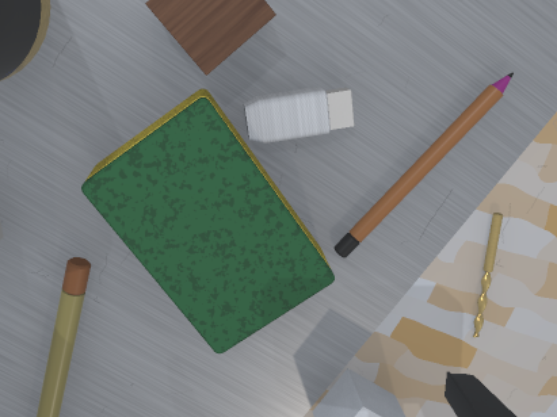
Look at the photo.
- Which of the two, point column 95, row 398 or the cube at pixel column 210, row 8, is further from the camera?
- Point column 95, row 398.
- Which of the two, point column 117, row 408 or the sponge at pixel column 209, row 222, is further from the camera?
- Point column 117, row 408.
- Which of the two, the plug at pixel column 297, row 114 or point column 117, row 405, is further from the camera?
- Point column 117, row 405.
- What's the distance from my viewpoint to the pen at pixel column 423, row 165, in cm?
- That's 26.5 cm.
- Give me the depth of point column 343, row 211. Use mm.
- I'd say 275 mm.
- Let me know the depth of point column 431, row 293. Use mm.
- 295 mm or so.
